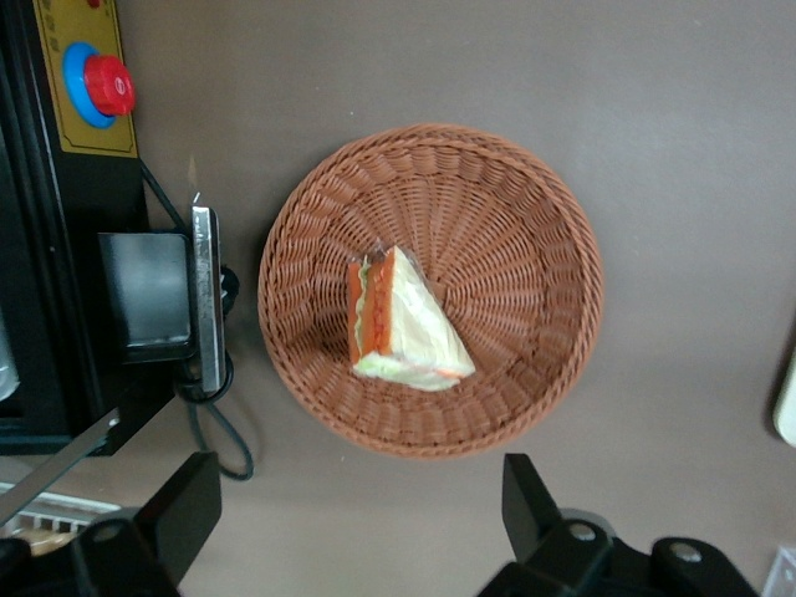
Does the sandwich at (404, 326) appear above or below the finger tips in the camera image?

Above.

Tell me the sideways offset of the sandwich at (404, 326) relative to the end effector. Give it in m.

Right 0.016m.

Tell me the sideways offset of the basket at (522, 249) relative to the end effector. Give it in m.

Right 0.124m.

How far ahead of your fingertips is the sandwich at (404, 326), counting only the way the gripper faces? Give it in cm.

20.2cm.

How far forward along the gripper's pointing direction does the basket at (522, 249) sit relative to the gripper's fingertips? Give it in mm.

285mm.

